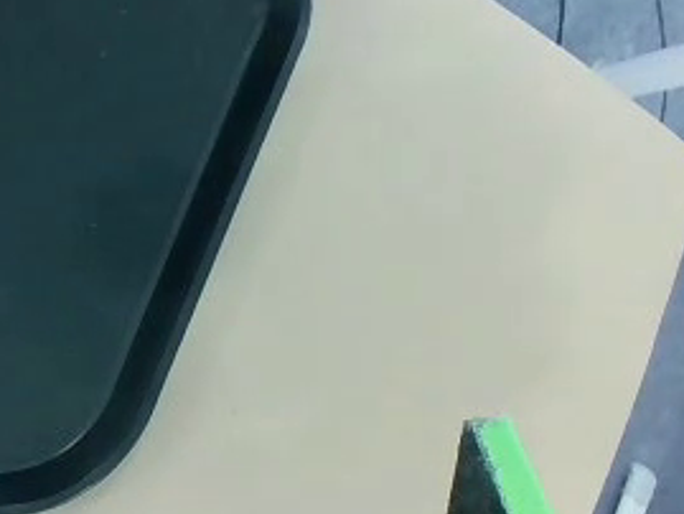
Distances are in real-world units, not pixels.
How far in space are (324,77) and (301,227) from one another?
2.45 inches

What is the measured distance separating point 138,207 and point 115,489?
0.11 m

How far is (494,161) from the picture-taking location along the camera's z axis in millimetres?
406

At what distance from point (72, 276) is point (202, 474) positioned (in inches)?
3.62

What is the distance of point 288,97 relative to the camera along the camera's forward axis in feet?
1.19

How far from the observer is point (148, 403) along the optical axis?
323 millimetres

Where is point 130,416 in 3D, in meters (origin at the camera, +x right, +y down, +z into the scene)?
(-0.075, 0.058, 0.322)

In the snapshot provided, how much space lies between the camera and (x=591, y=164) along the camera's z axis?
1.412ft

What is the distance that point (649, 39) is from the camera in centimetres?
160.2

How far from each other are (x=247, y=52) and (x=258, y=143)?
3.8 cm

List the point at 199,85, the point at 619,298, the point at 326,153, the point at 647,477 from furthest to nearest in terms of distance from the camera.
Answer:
1. the point at 647,477
2. the point at 619,298
3. the point at 326,153
4. the point at 199,85

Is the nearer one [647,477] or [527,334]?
[527,334]

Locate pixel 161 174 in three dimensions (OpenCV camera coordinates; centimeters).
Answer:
(-6.7, -3.1, 33.8)

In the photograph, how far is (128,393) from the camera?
12.89 inches

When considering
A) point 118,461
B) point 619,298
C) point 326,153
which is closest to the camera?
point 118,461

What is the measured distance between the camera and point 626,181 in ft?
1.44

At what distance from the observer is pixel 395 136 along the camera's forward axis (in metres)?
0.39

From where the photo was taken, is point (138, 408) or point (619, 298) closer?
point (138, 408)

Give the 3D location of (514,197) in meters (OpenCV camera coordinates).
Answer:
(0.078, -0.027, 0.410)

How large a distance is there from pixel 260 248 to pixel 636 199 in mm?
199

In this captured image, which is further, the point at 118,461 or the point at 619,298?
the point at 619,298

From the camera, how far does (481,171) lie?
1.321ft

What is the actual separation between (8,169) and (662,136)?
31.7 cm
